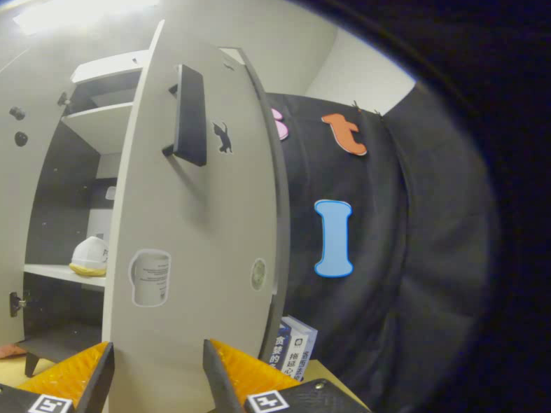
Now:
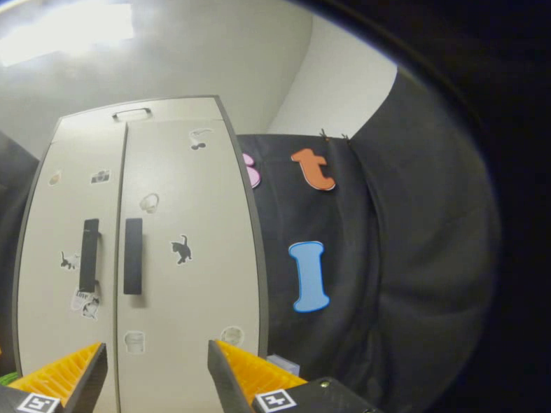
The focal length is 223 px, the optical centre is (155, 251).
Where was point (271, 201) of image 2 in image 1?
[299, 155]
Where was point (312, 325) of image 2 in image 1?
[333, 292]
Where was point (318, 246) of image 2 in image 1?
[345, 207]
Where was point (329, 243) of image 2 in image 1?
[357, 208]
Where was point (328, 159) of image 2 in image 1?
[360, 127]
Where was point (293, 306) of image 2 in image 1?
[314, 268]
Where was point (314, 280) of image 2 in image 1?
[339, 243]
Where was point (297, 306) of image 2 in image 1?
[318, 268]
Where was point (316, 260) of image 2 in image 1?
[343, 221]
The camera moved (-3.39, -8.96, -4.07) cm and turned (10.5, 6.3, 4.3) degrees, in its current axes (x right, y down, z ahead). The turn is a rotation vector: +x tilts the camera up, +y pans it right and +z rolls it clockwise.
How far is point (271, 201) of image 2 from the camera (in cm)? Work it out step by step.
In image 1: (299, 155)
Lens distortion: too large to triangulate
Estimated depth ~ 83.7 cm
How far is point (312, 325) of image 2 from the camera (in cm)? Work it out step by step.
In image 1: (333, 292)
Lens distortion: too large to triangulate
Estimated depth ~ 64.9 cm
